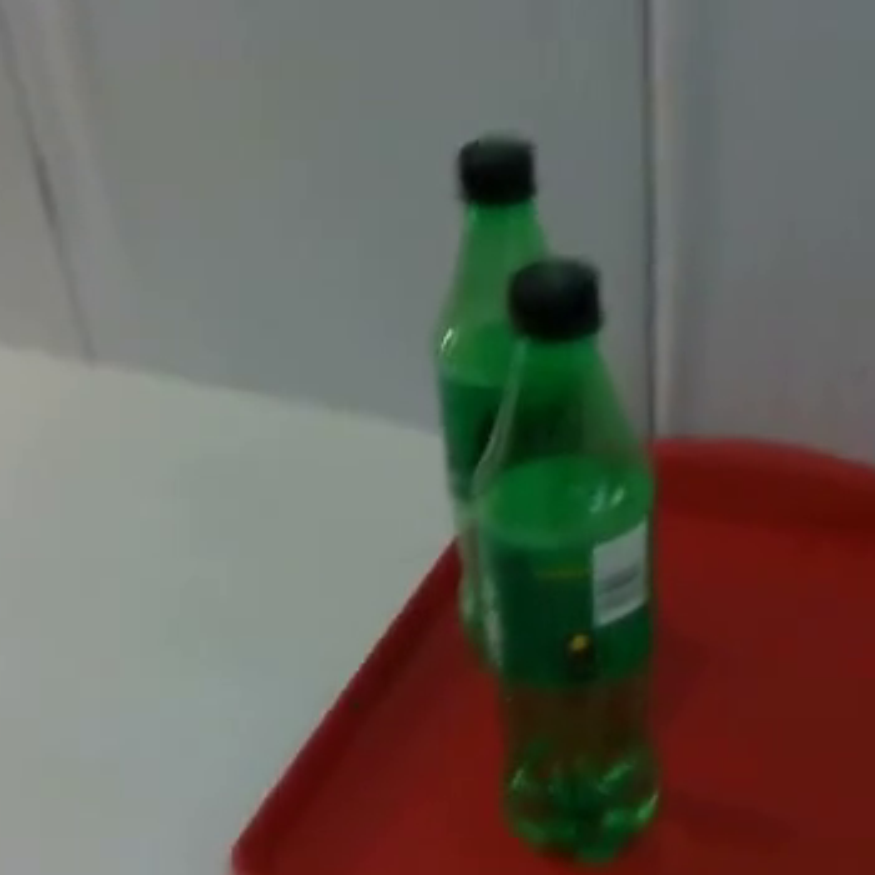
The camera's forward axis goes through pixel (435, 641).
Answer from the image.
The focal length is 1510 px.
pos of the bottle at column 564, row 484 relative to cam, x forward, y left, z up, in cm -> 50.4, -4.3, 5.2
